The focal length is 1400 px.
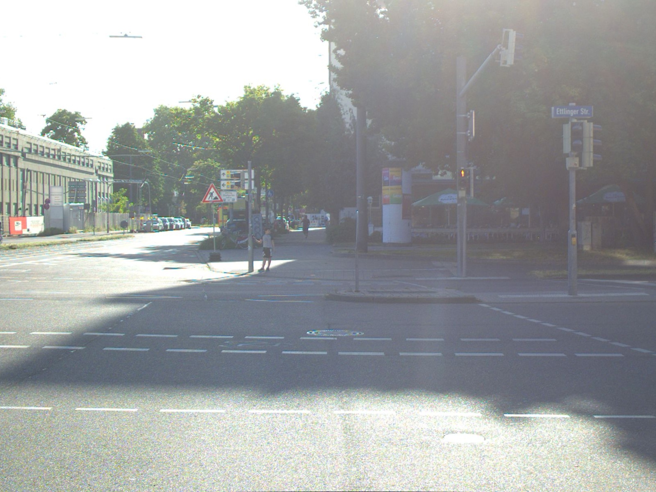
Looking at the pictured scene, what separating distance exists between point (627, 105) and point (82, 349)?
1173 inches

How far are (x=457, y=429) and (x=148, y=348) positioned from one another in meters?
6.55

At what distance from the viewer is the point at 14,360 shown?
15.1 m

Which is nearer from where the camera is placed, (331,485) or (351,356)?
(331,485)

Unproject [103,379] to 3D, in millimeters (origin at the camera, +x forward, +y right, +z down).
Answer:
(13541, -2161, 1280)

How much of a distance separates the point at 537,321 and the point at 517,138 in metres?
24.5

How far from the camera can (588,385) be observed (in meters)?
13.7

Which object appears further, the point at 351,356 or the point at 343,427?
the point at 351,356

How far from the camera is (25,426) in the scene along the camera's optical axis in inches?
414

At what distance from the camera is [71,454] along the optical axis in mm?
9418

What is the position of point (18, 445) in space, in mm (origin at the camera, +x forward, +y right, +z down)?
(9772, -2149, 1376)

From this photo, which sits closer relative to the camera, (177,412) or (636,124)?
(177,412)

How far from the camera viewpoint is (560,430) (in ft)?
35.6

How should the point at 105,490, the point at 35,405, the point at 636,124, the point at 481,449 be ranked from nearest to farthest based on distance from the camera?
the point at 105,490 < the point at 481,449 < the point at 35,405 < the point at 636,124

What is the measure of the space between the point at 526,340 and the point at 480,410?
6675 mm

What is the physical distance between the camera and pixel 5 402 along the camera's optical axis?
11822mm

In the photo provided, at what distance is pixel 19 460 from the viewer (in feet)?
29.9

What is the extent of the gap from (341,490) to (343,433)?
2.19 meters

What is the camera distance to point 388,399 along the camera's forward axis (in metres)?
12.5

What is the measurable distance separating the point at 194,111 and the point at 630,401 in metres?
67.6

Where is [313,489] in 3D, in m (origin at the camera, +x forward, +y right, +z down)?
(8.26, -0.09, 1.42)

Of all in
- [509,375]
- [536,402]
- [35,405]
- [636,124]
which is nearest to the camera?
[35,405]

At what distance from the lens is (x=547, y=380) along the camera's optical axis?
14.1m
